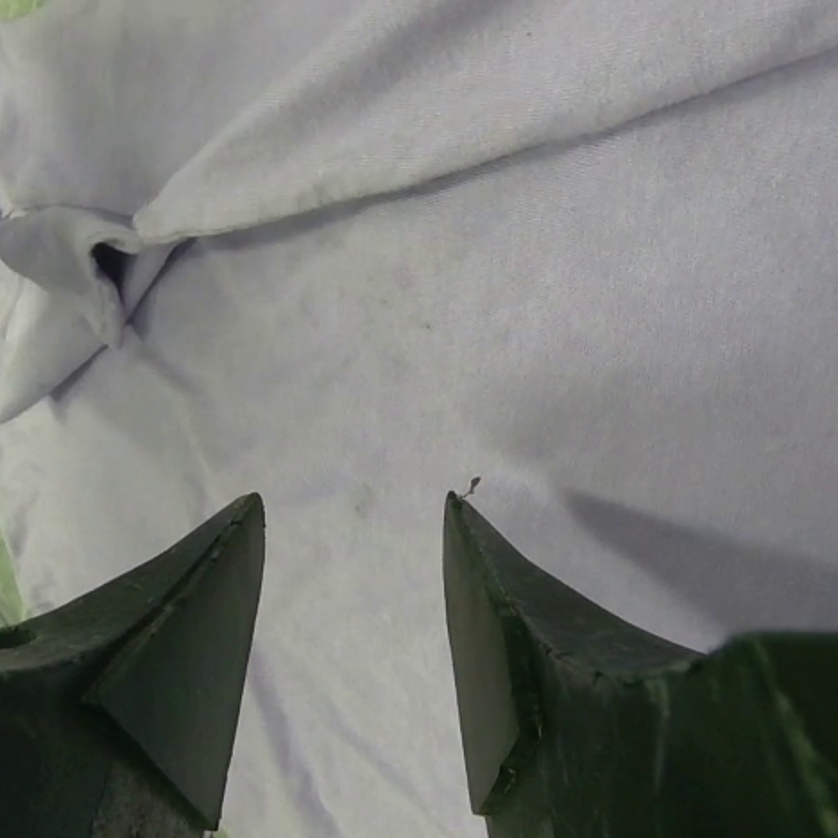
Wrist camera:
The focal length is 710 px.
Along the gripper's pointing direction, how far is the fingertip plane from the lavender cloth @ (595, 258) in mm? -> around 34 mm
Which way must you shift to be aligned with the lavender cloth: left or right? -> right
